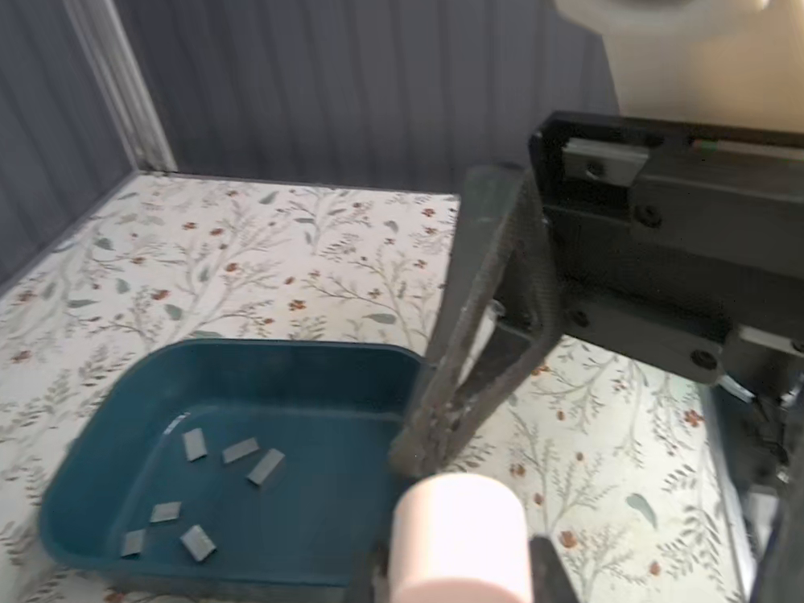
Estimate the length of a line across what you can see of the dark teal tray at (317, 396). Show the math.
Physical size ≈ 17.2 cm
Edges: (216, 595), (238, 340)
Size in pixels = √((238 − 216)² + (595 − 340)²) = 256 px
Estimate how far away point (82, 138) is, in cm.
71.6
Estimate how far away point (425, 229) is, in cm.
64.3
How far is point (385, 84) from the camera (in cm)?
69.6
